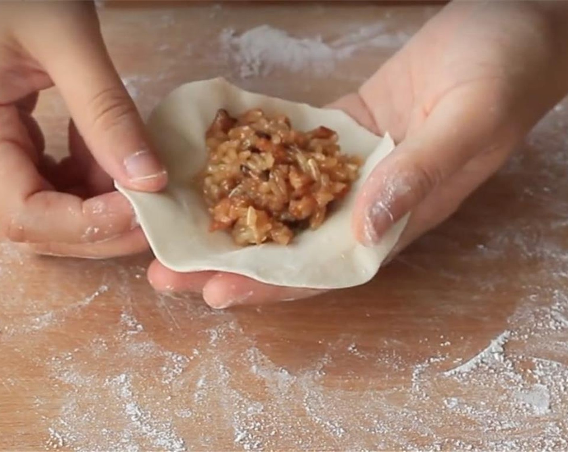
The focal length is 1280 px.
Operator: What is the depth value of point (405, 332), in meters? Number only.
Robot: 0.411
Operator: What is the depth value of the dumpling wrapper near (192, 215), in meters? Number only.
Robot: 0.406
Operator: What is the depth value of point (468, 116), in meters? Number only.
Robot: 0.403
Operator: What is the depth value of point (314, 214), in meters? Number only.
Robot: 0.405
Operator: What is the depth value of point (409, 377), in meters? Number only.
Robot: 0.399
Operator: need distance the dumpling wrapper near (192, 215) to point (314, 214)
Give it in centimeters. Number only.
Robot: 3.9
